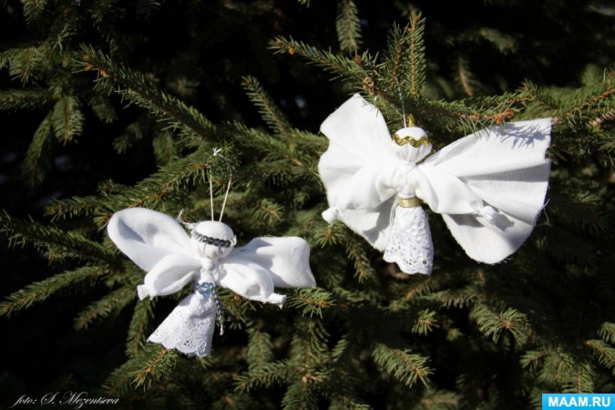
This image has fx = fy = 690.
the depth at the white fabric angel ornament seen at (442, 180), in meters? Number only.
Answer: 0.464
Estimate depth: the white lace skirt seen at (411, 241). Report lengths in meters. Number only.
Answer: 0.476
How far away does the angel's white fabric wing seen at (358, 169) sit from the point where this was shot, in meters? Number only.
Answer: 0.493
